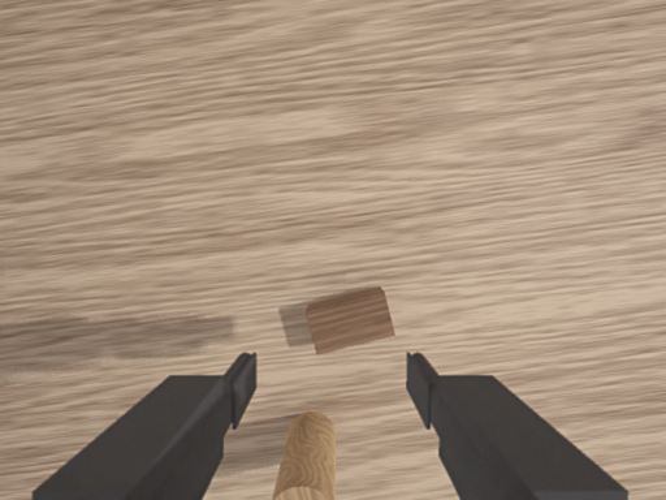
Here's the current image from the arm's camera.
The block at <349, 320> is at a depth of 22.3 cm.
In this photo, of the spot at <167, 143> and the cylinder at <307, 460>, the one closer to the camera is the cylinder at <307, 460>.
The distance between the camera and the spot at <614, 93> comes out to 23.7 cm.
The estimated depth of the spot at <152, 55> from the camera is 24.0 cm.
